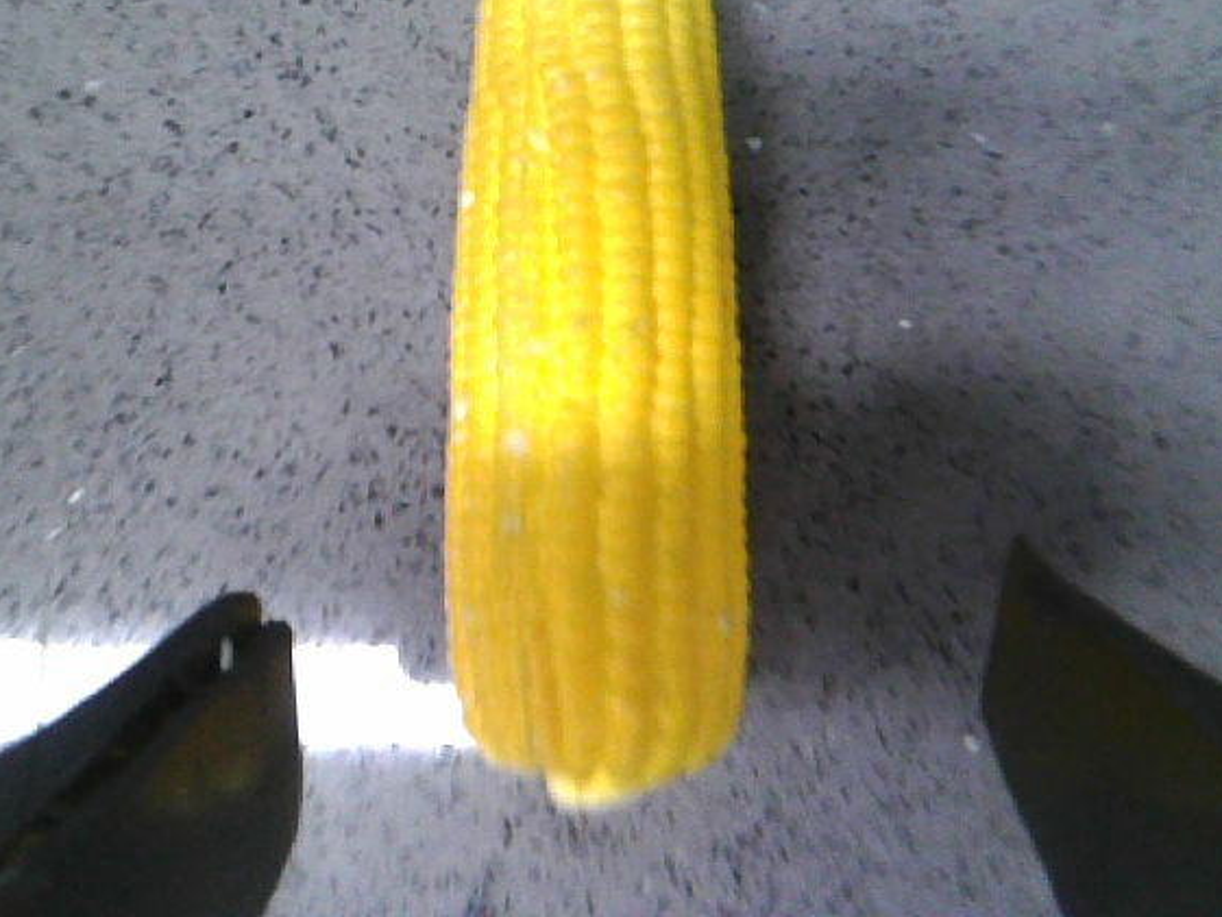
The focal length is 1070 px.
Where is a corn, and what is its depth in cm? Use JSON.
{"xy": [595, 569], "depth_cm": 16.5}
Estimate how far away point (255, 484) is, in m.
0.209
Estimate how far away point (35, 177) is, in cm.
21.3
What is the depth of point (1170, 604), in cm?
21.1
